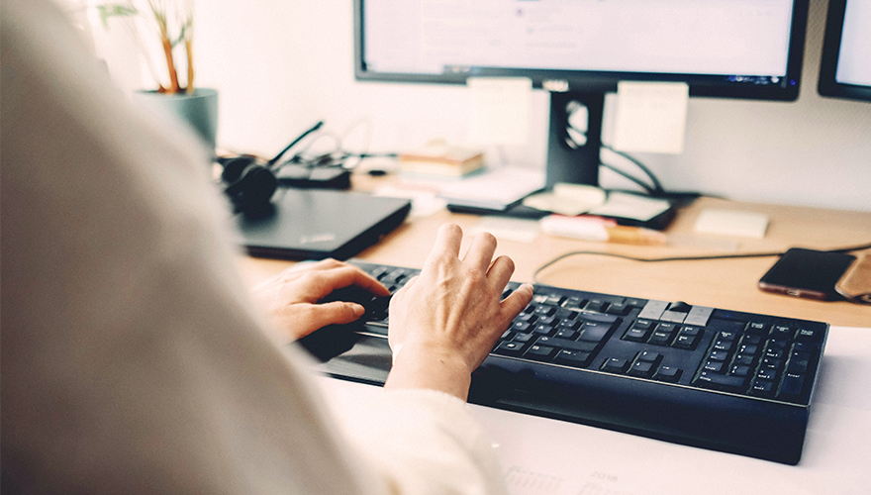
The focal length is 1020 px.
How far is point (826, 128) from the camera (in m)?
1.243
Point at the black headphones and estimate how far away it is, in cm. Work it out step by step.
Position in the image: (253, 179)
Opposite edges: (230, 200), (322, 122)
Size in pixels = √((322 − 230)² + (200 − 122)²) = 121 px
Actual size ≈ 14.5 cm
Distance from the camera = focal length × actual size / size in pixels = 1020 × 14.5 / 121 = 122.2 cm
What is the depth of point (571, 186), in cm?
128.4
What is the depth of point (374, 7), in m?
1.302
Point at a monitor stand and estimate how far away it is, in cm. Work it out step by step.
Position in the image: (570, 147)
Opposite edges: (569, 182), (579, 92)
Size in pixels = √((579 − 569)² + (182 − 92)²) = 91 px
Actual size ≈ 11.3 cm
Distance from the camera = focal length × actual size / size in pixels = 1020 × 11.3 / 91 = 126.7 cm
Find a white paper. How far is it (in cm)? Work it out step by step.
Position in the image: (494, 188)
Opposite edges: (439, 196), (543, 179)
Size in pixels = √((543 − 439)² + (196 − 179)²) = 105 px
Actual size ≈ 13.6 cm
Distance from the camera = focal length × actual size / size in pixels = 1020 × 13.6 / 105 = 132.1 cm
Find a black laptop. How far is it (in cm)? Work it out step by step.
Position in the image: (320, 224)
Opposite edges: (239, 232), (407, 214)
Size in pixels = √((407 − 239)² + (232 − 214)²) = 169 px
Actual size ≈ 19.4 cm
Distance from the camera = focal length × actual size / size in pixels = 1020 × 19.4 / 169 = 117.1 cm
